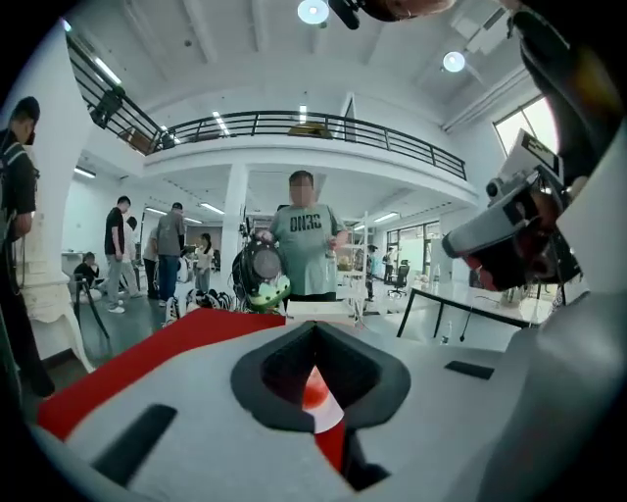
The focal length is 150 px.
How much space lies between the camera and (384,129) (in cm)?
247.1

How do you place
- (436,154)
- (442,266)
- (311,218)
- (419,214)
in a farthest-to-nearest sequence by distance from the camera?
(419,214)
(442,266)
(436,154)
(311,218)

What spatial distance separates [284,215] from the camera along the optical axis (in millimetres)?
1093

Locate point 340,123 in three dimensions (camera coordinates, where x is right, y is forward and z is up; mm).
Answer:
(565, 2572, 2702)

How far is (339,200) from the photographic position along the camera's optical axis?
13.157 ft

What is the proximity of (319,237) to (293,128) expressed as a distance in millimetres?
2599

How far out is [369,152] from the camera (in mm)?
2160

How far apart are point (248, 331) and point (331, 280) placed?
2.222ft

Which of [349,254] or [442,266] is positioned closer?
[349,254]

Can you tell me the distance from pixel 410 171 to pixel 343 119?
1.69m

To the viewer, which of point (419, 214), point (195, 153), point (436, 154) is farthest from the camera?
point (419, 214)

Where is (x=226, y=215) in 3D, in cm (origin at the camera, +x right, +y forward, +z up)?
(-131.9, 202.0, 51.4)

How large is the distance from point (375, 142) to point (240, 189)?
272.9 centimetres

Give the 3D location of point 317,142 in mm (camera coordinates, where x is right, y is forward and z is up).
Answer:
(62, 2066, 1706)

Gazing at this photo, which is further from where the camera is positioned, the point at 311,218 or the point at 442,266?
the point at 442,266

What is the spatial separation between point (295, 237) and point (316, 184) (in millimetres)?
2646

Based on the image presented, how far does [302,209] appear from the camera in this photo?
1075 millimetres

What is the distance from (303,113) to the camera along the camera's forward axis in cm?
227.7

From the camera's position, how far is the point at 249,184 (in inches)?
132.79

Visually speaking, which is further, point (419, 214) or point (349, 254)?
point (419, 214)

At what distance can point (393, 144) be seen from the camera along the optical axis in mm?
2492

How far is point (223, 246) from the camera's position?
2006 millimetres

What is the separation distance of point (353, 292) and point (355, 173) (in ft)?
6.76
